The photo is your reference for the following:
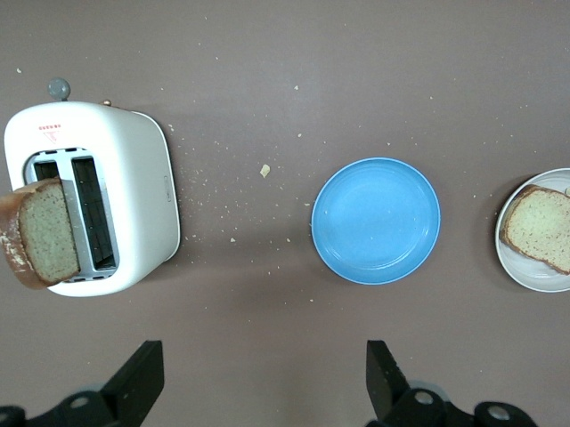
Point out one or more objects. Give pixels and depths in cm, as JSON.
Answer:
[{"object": "toaster", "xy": [134, 205], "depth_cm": 39.4}]

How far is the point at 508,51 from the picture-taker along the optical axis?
20.05 inches

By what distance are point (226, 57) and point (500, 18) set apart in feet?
1.332

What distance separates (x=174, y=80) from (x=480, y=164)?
488 millimetres

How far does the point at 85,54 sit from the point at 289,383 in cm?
61.9

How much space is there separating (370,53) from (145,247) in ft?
1.365

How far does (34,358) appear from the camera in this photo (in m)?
0.589

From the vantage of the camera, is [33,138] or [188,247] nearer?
[33,138]

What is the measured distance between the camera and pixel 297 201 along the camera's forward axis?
21.49 inches

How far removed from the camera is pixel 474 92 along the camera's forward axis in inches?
20.44

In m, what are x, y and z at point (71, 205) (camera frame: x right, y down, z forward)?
(-0.243, -0.014, 0.386)

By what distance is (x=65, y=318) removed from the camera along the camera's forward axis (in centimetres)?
57.7

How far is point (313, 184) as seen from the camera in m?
0.541

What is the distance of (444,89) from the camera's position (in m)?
0.518

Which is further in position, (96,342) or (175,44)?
(96,342)

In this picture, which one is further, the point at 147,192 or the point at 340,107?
the point at 340,107

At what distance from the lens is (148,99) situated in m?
0.516

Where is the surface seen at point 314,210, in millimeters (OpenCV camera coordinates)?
(41, -11, 528)
